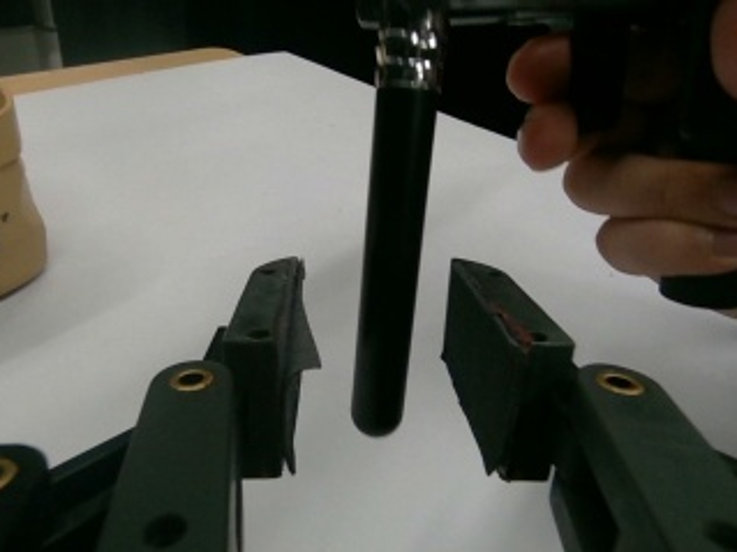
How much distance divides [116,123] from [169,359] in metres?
0.233

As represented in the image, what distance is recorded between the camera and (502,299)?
8.9 centimetres

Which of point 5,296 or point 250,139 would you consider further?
point 250,139

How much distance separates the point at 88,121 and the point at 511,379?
1.207 ft

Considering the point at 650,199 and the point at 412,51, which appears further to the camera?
the point at 650,199

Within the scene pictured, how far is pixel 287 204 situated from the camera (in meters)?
0.307

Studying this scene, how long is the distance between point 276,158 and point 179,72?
0.183 meters

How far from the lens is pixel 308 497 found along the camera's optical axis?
0.539ft

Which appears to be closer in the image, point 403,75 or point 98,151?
point 403,75

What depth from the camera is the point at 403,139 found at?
0.083m

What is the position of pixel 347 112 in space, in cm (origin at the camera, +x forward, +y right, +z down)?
(45.4, -2.0, -14.8)

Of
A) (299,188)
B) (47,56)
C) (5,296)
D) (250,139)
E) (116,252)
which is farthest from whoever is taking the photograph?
(47,56)

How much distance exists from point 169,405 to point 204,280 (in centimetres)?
18.1

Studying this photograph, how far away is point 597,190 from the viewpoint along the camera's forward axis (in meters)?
0.163

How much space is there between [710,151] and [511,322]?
0.106 m

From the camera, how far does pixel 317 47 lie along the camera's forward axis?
1.359 metres

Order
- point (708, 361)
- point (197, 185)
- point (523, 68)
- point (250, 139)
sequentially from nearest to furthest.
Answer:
point (523, 68)
point (708, 361)
point (197, 185)
point (250, 139)

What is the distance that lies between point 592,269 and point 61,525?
317mm

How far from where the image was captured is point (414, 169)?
3.34 inches

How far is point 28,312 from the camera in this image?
197mm

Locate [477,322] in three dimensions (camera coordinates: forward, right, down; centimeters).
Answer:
(8.9, 1.9, 0.8)

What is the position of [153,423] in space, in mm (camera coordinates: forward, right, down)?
(60, -27, 18)

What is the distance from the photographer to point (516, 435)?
0.077m
